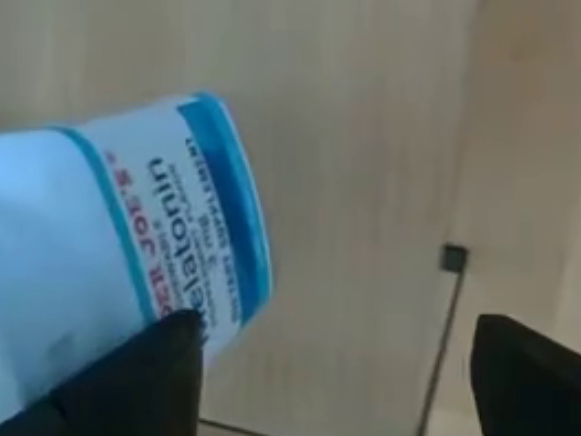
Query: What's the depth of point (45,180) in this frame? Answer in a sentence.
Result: The camera's distance to point (45,180) comes out to 0.095 m.
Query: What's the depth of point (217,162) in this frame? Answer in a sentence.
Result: The camera's distance to point (217,162) comes out to 0.128 m.
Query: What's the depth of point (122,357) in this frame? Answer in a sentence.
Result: The camera's distance to point (122,357) comes out to 0.086 m.
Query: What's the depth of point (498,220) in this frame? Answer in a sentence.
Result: The camera's distance to point (498,220) comes out to 0.289 m.
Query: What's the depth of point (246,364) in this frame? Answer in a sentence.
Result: The camera's distance to point (246,364) comes out to 0.166 m.
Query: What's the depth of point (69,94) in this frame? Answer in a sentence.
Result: The camera's distance to point (69,94) comes out to 0.160 m.
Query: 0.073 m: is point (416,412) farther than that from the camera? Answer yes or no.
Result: yes
